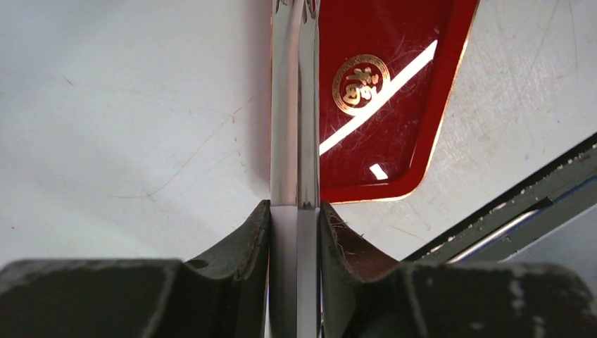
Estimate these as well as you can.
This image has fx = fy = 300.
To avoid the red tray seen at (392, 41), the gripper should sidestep left.
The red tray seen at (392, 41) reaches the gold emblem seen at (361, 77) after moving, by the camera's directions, 3 centimetres to the left, 3 centimetres down and 1 centimetre forward.
